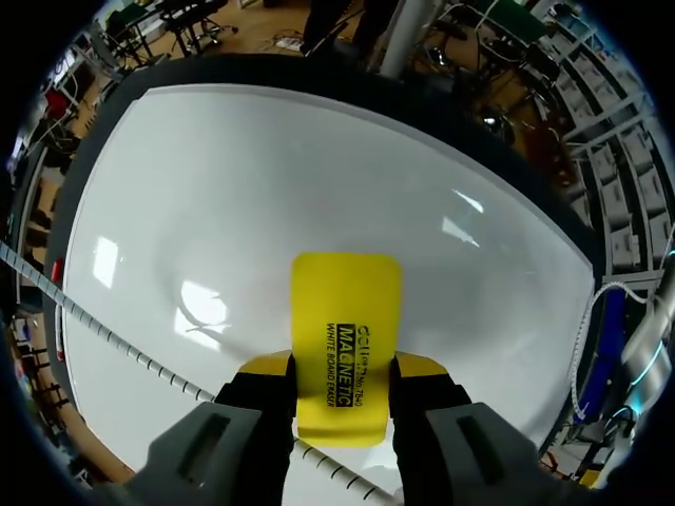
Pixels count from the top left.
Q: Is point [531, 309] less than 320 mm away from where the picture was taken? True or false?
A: True
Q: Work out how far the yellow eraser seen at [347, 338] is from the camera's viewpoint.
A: 88 mm
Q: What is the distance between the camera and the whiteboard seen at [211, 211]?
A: 157 mm
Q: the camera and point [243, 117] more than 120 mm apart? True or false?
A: True
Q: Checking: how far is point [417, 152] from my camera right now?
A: 185 mm
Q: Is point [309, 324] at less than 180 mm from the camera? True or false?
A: True
